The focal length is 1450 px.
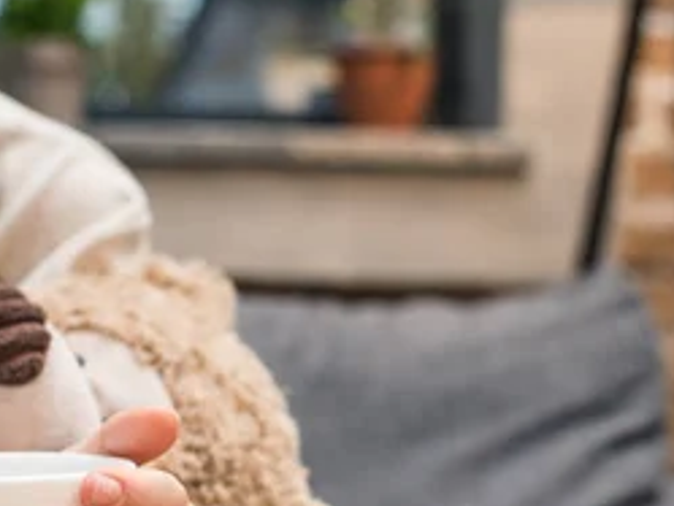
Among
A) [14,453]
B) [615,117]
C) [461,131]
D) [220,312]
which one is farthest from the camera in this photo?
[461,131]

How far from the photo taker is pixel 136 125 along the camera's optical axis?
2032 millimetres

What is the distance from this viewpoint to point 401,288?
1.92m

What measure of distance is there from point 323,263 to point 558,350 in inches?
21.2

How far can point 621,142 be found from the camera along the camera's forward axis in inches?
75.1

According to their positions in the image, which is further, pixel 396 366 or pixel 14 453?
pixel 396 366

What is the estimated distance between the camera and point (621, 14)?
192 centimetres

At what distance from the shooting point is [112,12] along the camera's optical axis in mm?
2096

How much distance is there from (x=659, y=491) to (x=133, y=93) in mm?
1053

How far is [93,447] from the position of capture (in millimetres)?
614

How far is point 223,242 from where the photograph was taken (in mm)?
1860

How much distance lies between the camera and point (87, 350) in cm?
69

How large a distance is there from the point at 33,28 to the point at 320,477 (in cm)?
88

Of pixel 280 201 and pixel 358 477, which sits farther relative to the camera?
pixel 280 201

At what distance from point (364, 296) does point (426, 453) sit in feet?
2.13

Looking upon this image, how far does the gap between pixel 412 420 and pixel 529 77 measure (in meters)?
0.74

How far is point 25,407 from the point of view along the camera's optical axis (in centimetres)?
62

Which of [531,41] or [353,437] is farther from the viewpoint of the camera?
[531,41]

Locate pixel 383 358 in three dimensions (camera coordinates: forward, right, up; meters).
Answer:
(1.34, 0.04, -0.10)

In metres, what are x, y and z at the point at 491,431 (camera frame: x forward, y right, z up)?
(1.34, 0.14, -0.16)

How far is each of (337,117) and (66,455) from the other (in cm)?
153

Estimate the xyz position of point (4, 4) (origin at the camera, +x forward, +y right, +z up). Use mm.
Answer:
(1868, -427, 319)

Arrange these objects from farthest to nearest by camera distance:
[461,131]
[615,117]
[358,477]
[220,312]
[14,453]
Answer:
[461,131] > [615,117] > [358,477] > [220,312] > [14,453]
